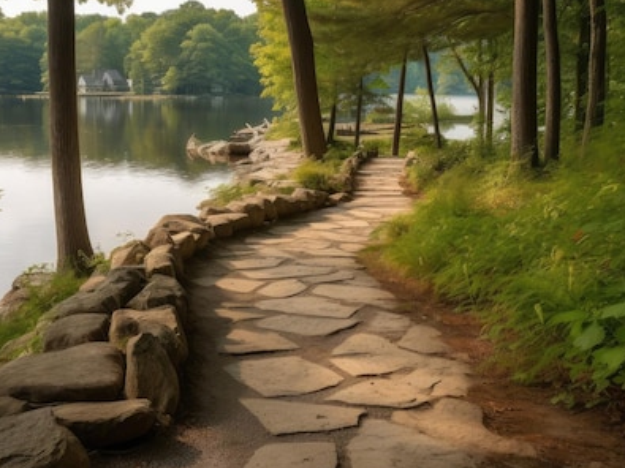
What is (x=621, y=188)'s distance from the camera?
3661mm

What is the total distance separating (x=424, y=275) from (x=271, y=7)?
12898 millimetres

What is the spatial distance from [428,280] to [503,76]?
1331 centimetres

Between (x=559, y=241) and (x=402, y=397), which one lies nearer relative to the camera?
(x=402, y=397)

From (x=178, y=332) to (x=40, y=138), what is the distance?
28.1 m

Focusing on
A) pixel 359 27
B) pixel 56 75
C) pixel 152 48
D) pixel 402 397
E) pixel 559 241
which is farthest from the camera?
pixel 152 48

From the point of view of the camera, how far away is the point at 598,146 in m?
6.12

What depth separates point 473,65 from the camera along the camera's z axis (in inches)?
681

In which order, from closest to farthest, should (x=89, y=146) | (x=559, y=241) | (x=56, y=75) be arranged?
(x=559, y=241), (x=56, y=75), (x=89, y=146)

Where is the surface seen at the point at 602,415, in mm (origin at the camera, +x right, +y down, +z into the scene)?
(1214, 763, 2534)

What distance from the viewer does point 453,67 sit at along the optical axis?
2355 cm

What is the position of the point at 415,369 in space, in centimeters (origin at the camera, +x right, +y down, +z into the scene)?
(55, 73, 313)

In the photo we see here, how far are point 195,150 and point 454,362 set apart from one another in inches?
911

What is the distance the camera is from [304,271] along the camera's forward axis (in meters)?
4.89

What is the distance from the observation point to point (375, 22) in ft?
30.2

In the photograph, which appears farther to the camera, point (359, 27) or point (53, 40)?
point (359, 27)

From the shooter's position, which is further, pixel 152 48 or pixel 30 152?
pixel 152 48

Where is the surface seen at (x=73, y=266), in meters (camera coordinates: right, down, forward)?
(-3.05, 0.42, 6.84)

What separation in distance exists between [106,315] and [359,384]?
4.87ft

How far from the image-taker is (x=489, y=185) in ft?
21.1

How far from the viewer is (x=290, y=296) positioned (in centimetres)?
425

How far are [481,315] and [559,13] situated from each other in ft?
33.4

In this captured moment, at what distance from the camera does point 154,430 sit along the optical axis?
7.43ft
